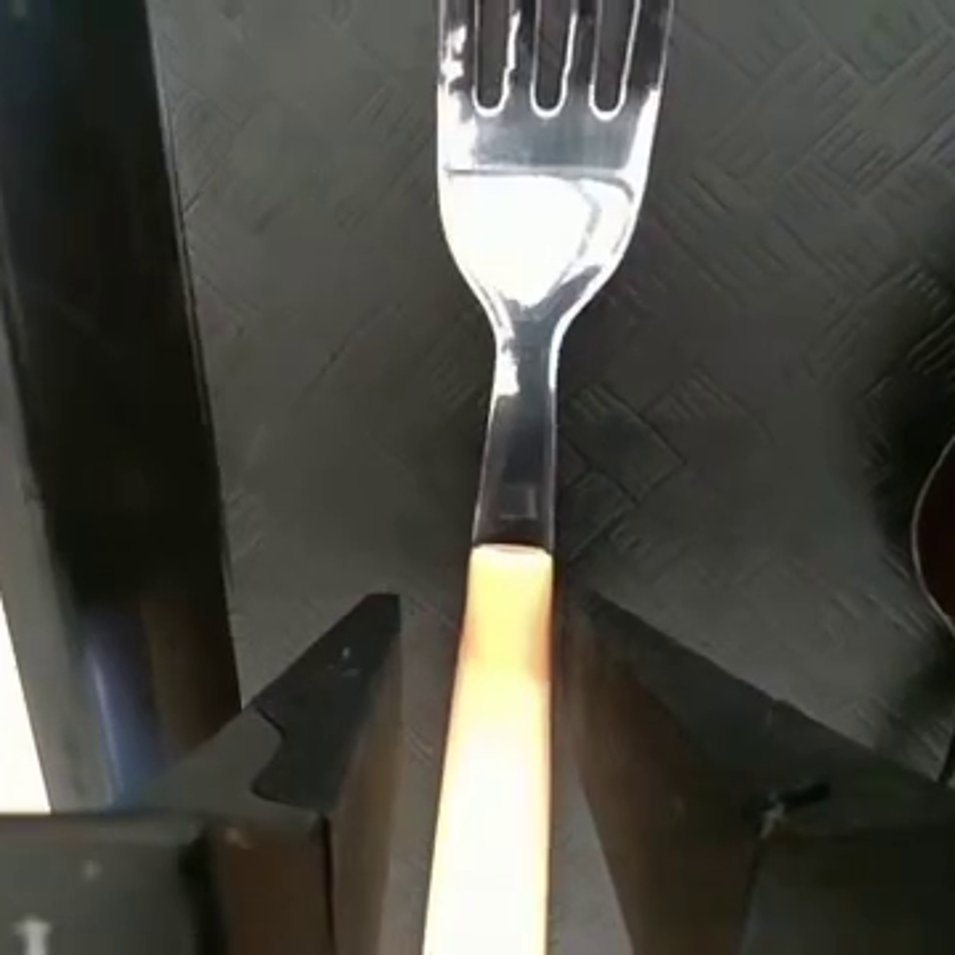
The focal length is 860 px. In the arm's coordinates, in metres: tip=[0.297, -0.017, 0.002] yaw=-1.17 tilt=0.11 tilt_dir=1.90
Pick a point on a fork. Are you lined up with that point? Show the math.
Fork: at (539, 163)
Spot straight below the gripper: (476, 635)
Offset right in the picture: about 0.005 m
Offset up in the picture: about 0.056 m
Picture right, in the arm's axes = (cos(yaw), sin(yaw)) = (cos(-1.17), sin(-1.17)) = (0.390, -0.921)
Picture up, in the arm's axes = (-sin(yaw), cos(yaw)) = (0.921, 0.390)
Move = offset right * picture right + offset up * picture up = 0.005 * (0.390, -0.921) + 0.056 * (0.921, 0.390) = (0.054, 0.017) m
Goal = tip + move = (0.297, -0.017) + (0.054, 0.017) = (0.351, 0.000) m
Distance to move = sqrt(0.054^2 + 0.017^2) = 0.057 m
Lined up (within 0.02 m)? 0.057 >= 0.02, so no
